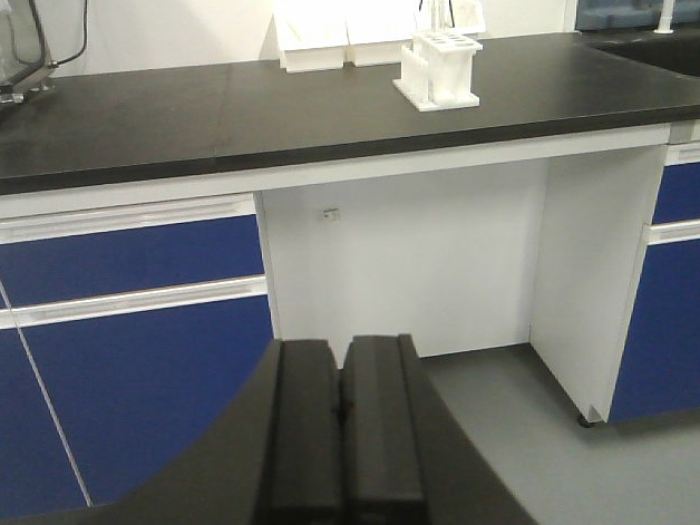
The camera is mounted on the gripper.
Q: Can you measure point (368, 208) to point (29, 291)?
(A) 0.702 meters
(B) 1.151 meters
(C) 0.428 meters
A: A
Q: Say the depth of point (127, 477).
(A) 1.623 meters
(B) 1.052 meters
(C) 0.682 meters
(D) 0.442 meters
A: B
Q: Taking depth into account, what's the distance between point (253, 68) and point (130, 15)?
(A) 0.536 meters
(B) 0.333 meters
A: B
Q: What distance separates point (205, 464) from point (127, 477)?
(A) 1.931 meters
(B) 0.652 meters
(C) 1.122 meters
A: C
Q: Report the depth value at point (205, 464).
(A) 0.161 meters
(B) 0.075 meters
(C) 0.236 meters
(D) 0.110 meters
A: B
